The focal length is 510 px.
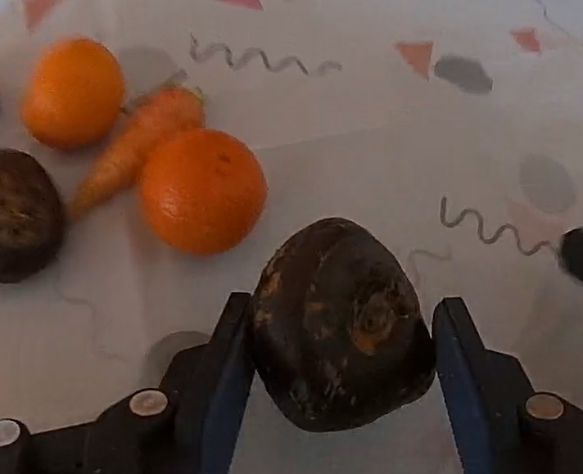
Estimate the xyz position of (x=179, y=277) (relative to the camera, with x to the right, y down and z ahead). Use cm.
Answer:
(-3.5, 1.3, 15.6)

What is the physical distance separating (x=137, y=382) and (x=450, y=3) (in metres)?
0.249

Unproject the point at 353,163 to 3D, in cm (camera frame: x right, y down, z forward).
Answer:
(2.3, -2.8, 18.9)

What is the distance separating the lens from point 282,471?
130 millimetres

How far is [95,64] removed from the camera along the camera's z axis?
0.153 meters

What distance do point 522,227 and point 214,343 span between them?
140 millimetres

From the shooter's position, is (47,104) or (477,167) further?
(477,167)

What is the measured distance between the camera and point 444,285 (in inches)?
6.62

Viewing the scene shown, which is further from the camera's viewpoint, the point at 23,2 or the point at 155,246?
the point at 23,2

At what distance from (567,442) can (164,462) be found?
0.203 feet

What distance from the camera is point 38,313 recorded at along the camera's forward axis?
14.1cm

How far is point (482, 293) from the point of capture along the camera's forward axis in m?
0.169

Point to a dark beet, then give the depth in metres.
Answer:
(340, 329), 0.104 metres

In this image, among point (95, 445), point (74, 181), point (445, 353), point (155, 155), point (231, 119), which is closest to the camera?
point (95, 445)

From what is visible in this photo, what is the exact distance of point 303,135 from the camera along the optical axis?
0.629 feet

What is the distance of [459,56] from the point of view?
23.1 centimetres

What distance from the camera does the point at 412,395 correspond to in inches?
4.34

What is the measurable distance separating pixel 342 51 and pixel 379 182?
2.88 inches
